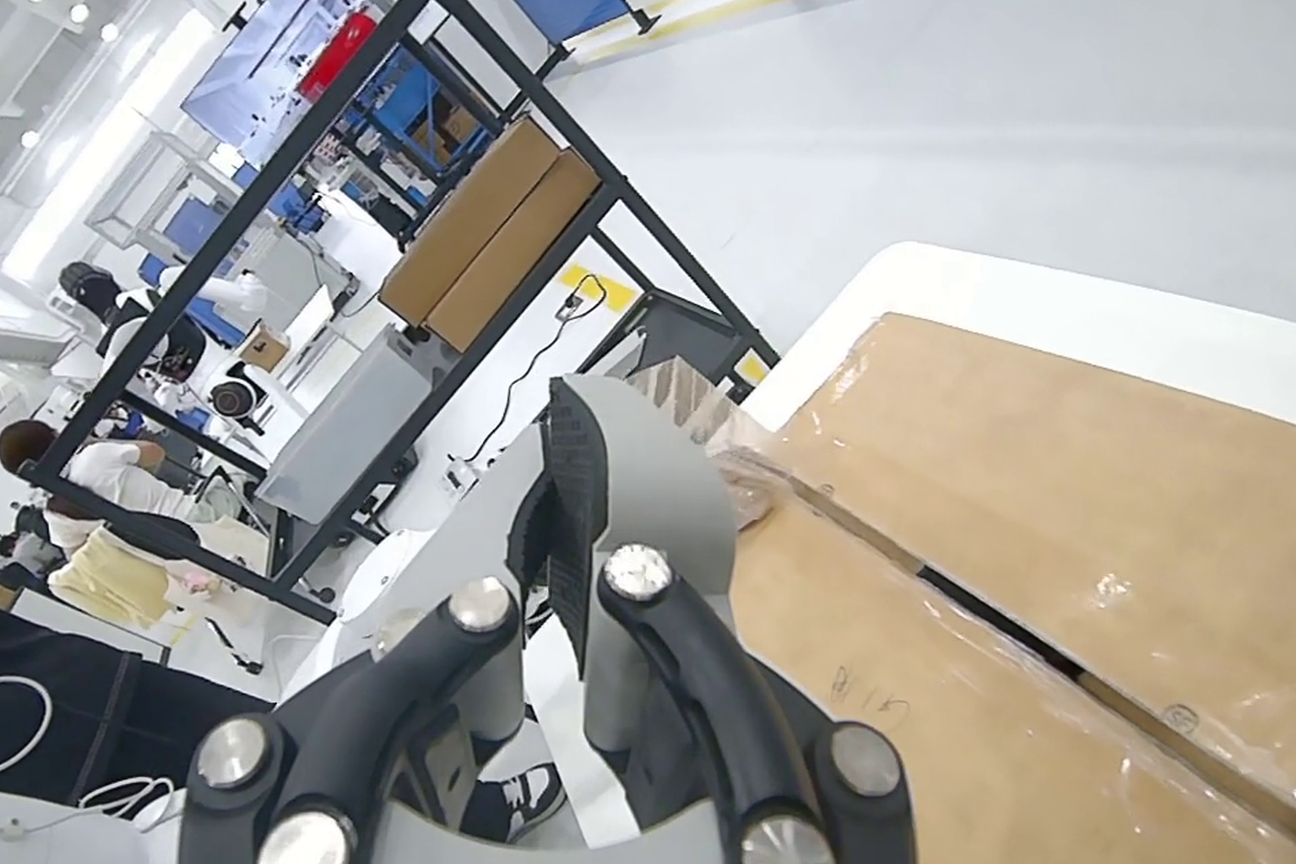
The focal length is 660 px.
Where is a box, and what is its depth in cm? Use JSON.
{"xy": [516, 247], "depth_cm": 83.4}
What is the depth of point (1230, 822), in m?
0.177
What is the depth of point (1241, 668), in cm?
19.3
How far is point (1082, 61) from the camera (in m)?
1.224
